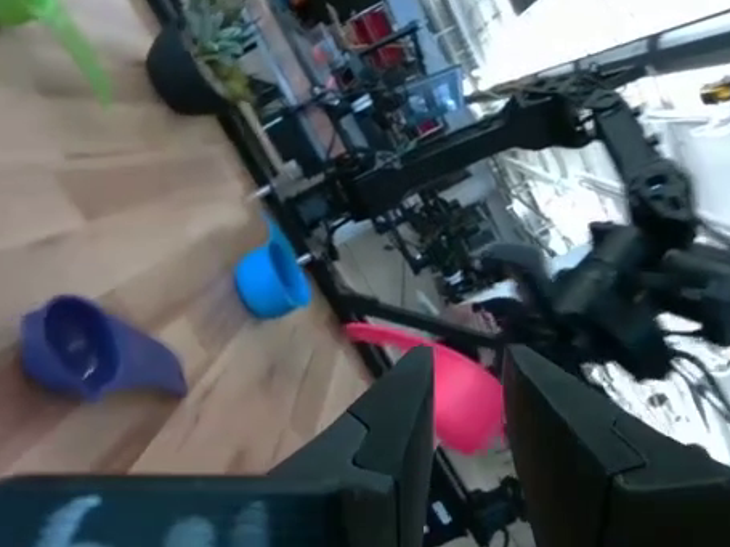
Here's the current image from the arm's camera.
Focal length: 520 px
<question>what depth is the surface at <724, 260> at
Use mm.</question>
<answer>359 mm</answer>
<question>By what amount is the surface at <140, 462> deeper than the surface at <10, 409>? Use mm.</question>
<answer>52 mm</answer>
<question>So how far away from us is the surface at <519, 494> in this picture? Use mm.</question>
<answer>884 mm</answer>
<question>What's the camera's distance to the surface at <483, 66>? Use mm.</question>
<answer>4475 mm</answer>
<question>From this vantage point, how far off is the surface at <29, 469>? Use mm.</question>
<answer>250 mm</answer>
